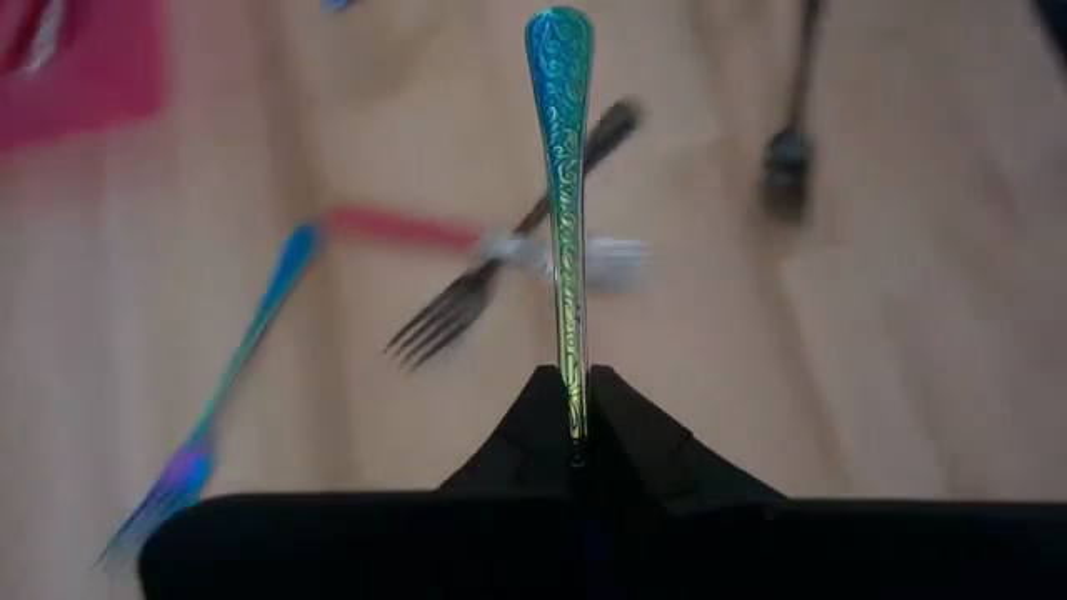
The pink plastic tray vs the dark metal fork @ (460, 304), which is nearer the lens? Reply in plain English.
The dark metal fork is the nearer one.
